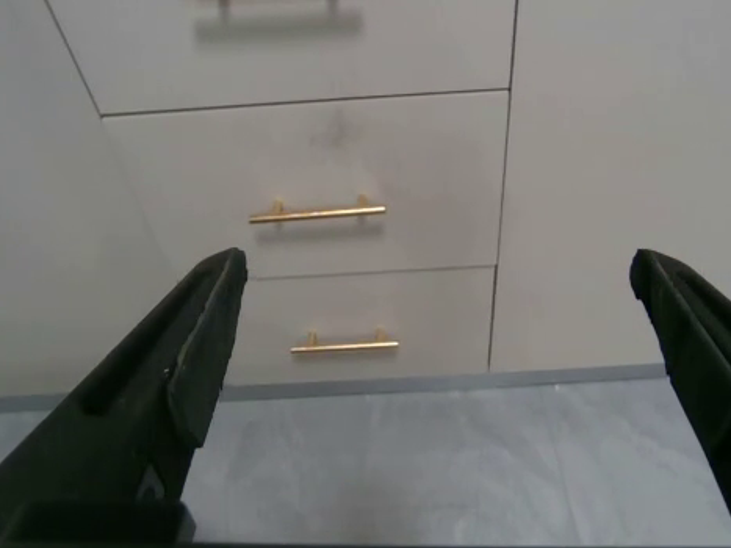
Distance of the surface at (625, 486) relative to the surface at (96, 218)? Answer in cm. No need to be exact. Return JSON.
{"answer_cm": 78}
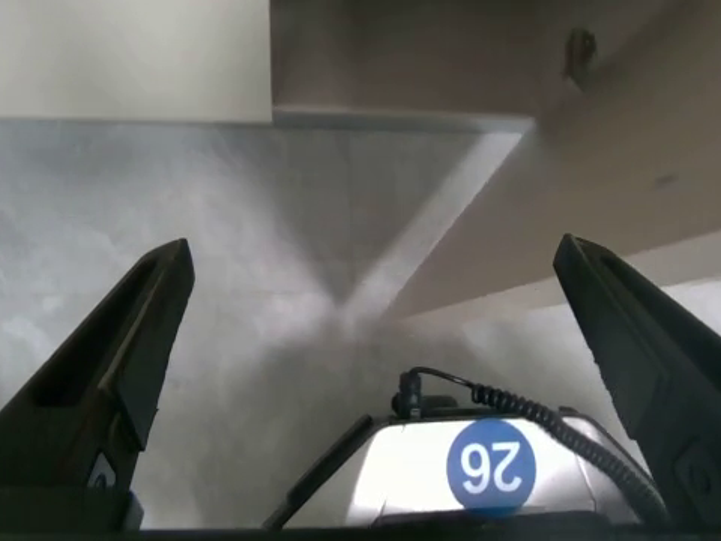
Distance of the surface at (181, 29) relative to the surface at (268, 429)? Answer in cm. No need to be exact. Return JSON.
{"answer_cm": 53}
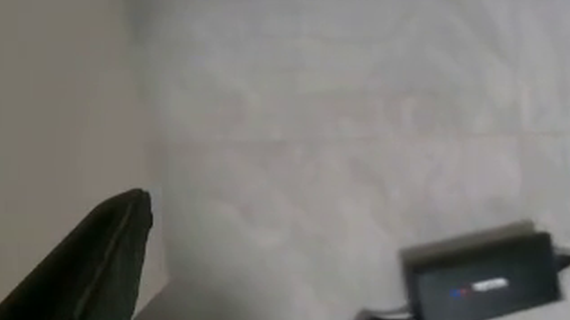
Distance of the surface at (198, 204) relative to the surface at (418, 184)? Answer in cm. No need to be exact. Return JSON.
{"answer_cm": 30}
